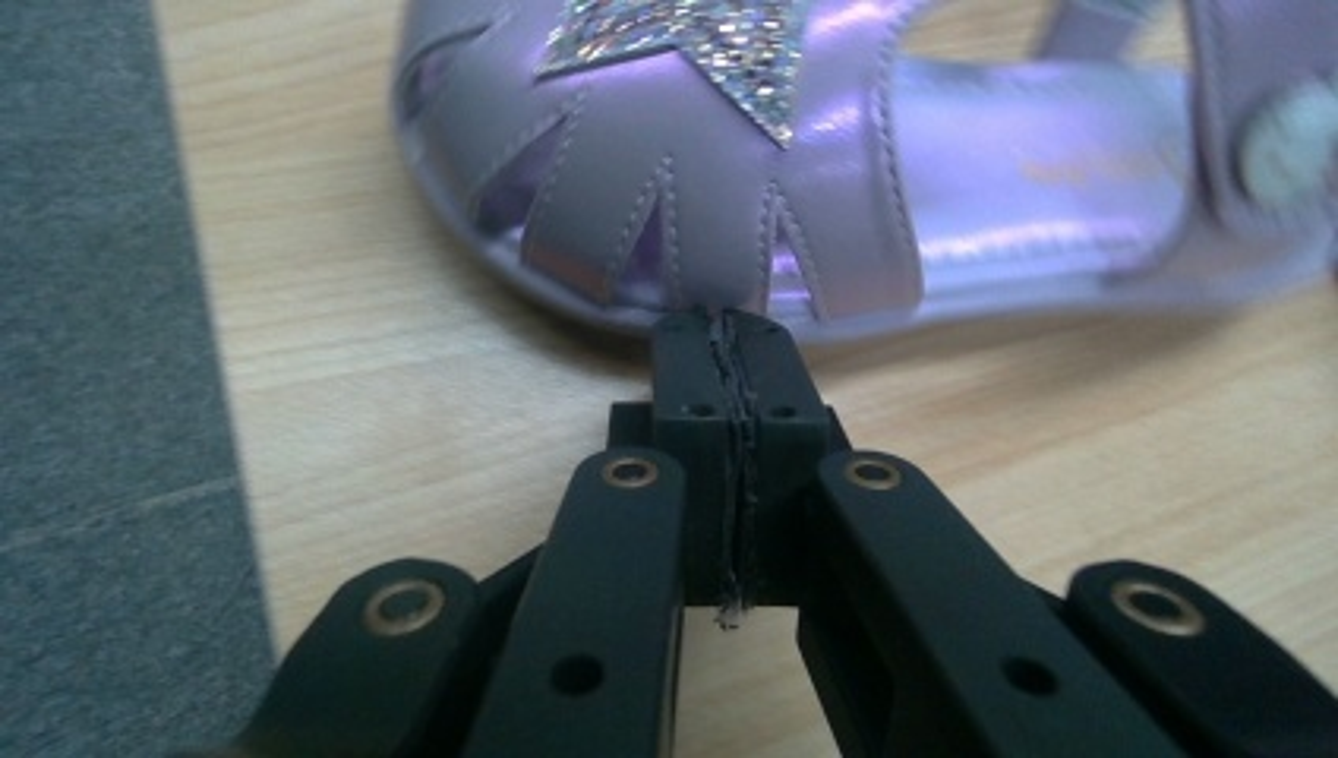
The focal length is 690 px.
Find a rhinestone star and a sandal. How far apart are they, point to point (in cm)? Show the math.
Rhinestone star: pixel (736, 36), depth ≈ 10.0 cm
Sandal: pixel (680, 153), depth ≈ 10.2 cm
Offset across the image ≈ 1.8 cm
Depth offset = 10.2 - 10.0 = 0.2 cm
Distance = √(offset across the image² + depth offset²) = √(1.8² + 0.2²) = 1.8 cm
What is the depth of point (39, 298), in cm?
70.2
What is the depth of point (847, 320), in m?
0.117
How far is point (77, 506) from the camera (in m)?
0.660
